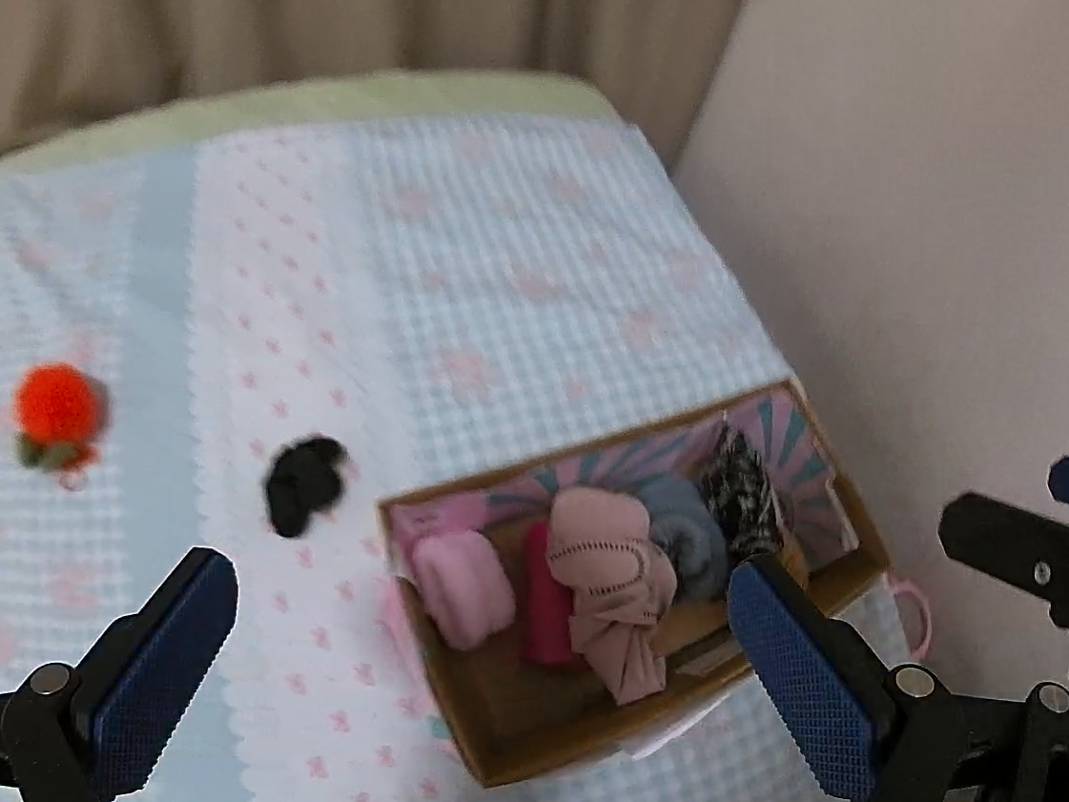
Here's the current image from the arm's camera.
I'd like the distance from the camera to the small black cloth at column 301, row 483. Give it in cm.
Close to 38 centimetres.

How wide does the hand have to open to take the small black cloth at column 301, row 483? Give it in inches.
That'd be about 2 inches.

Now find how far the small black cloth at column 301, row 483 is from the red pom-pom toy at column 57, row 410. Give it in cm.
They're about 21 centimetres apart.

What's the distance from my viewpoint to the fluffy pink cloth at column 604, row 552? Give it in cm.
Estimated at 34 centimetres.

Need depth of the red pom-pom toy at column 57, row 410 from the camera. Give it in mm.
That's 363 millimetres.

